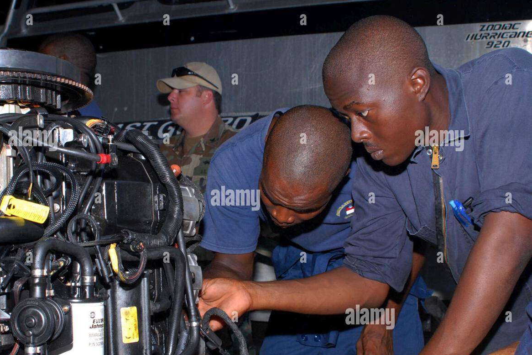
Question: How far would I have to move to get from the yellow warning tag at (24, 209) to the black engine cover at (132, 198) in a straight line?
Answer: about 0.18m

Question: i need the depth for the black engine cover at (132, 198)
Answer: about 1.30m

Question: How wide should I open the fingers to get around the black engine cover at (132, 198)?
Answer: about 0.12m

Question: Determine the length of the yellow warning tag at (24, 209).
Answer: about 0.07m

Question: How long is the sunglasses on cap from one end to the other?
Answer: about 0.17m

